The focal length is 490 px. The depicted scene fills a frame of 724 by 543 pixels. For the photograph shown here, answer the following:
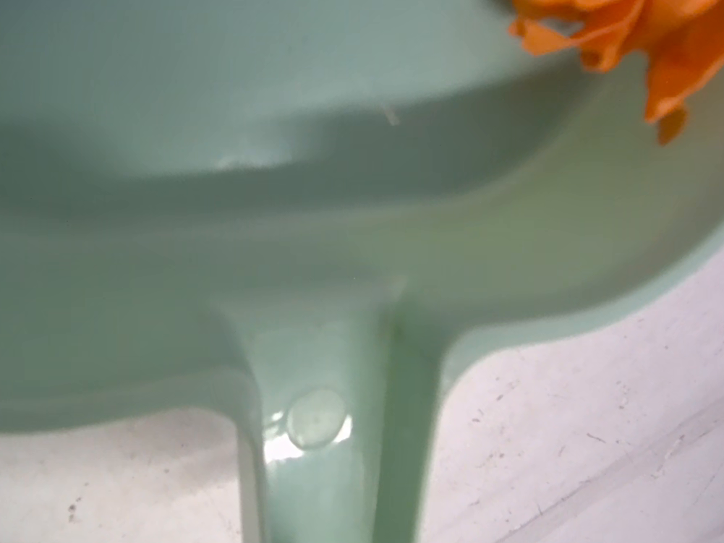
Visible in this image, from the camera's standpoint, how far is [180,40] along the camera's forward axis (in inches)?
2.46

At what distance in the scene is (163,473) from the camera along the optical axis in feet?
0.328

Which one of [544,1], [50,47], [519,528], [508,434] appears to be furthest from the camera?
[519,528]

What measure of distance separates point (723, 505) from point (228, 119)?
0.287 m

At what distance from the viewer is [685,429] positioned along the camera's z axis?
0.636 ft

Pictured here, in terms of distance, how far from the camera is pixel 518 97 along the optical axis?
0.088 meters

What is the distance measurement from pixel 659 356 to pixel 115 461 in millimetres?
152

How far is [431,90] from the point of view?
0.081 m

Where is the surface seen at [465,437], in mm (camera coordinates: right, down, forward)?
(27, 44, 141)

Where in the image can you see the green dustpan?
(110, 195)

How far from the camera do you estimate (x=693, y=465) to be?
0.704 feet

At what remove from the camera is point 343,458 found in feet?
0.252

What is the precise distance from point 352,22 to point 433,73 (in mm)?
15

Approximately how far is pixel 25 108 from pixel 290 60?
0.116 ft

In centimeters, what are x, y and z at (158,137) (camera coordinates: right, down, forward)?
(-2.9, -1.7, 6.6)

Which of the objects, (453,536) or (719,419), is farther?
(719,419)

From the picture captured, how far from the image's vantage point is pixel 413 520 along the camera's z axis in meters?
0.077

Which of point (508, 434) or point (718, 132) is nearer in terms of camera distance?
point (718, 132)
